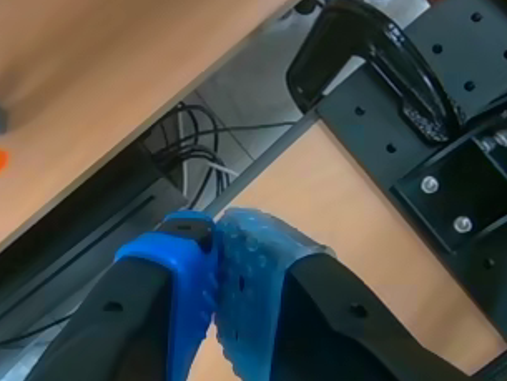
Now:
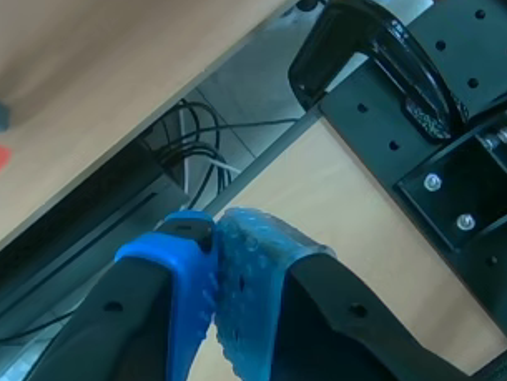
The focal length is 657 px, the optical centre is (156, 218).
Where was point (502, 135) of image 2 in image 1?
[499, 138]
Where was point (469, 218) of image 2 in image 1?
[466, 221]
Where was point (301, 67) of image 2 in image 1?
[299, 70]
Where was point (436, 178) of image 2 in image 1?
[433, 181]
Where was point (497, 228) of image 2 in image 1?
[494, 230]
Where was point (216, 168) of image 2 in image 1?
[215, 171]
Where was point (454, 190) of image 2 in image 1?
[451, 192]
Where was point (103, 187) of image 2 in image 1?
[102, 190]
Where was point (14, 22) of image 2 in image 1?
[12, 25]
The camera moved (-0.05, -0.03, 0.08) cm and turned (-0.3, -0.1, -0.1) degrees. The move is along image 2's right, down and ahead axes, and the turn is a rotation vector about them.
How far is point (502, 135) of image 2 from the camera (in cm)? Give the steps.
Match in image 1: (499, 138)
Lens distortion: small
Without the rotation = (499, 138) rotated by (0.3, 0.1, 0.1) degrees = (501, 135)
Disparity in x = 501 - 502 = -1 px, too small to triangulate
Depth ≈ 35.0 cm
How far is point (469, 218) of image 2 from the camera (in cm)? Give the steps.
Match in image 1: (466, 221)
Lens distortion: small
Without the rotation = (466, 221) rotated by (0.3, 0.1, 0.1) degrees = (467, 218)
Disparity in x = 467 - 469 = -2 px, too small to triangulate
Depth ≈ 38.4 cm
